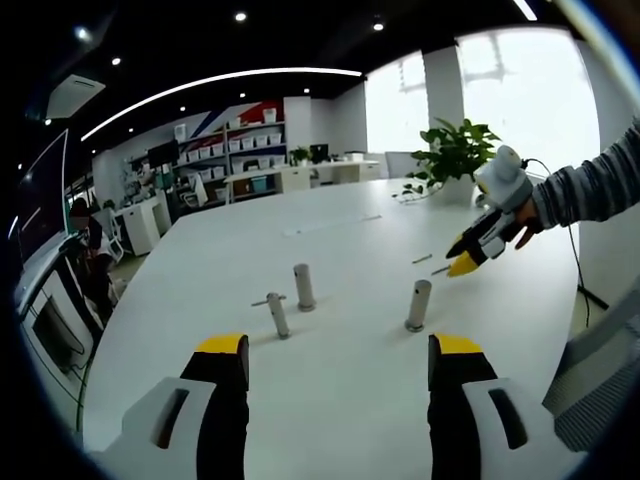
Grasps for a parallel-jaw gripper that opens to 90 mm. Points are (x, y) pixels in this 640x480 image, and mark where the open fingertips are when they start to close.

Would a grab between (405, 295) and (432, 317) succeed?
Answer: Yes

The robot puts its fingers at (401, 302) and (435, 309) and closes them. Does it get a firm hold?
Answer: Yes

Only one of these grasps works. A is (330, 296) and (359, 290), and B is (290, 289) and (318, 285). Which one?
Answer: B

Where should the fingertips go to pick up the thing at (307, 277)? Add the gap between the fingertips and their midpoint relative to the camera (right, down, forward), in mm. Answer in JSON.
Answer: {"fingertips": [[294, 296], [312, 277]], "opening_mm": 45, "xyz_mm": [-37, 55, 271]}

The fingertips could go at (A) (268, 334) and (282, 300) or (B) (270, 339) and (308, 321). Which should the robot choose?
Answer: A

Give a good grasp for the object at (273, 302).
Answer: [[257, 312], [304, 319]]

